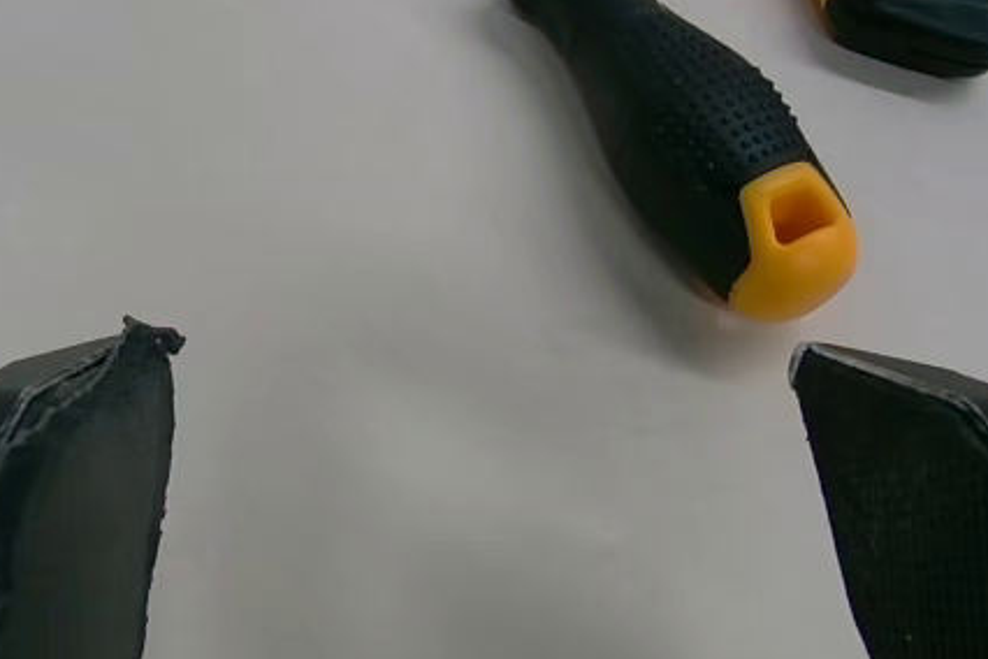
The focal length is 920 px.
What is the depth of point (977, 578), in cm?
6.8
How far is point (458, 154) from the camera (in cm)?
16.5
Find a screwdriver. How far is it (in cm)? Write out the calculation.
Pixel: (715, 165)
Opposite edges: (591, 118), (719, 43)
Span in pixels = √((719 − 591)² + (118 − 43)²) = 148 px
Actual span ≈ 2.4 cm
Depth = focal length × actual span ÷ span in pixels = 920 × 2.4 ÷ 148 = 14.9 cm
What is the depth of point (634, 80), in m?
0.157
